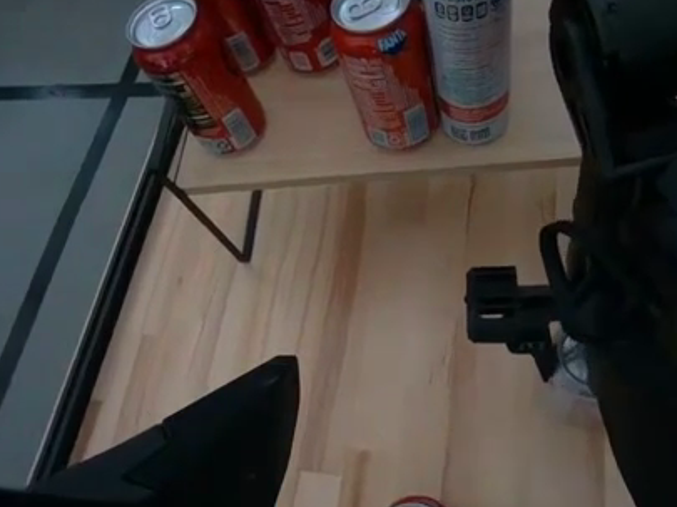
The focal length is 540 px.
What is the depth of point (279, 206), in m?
0.635
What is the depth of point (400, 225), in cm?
59.5
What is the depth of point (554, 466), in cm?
47.2
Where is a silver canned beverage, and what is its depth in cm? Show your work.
Position in the image: (480, 124)
Edge pixels: (435, 64), (509, 64)
Span in the image = 509 − 435 = 74 px
True span ≈ 5.3 cm
Depth = focal length × true span ÷ span in the image = 540 × 5.3 ÷ 74 = 38.7 cm
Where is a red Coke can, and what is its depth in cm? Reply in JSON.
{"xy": [246, 44], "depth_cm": 49.2}
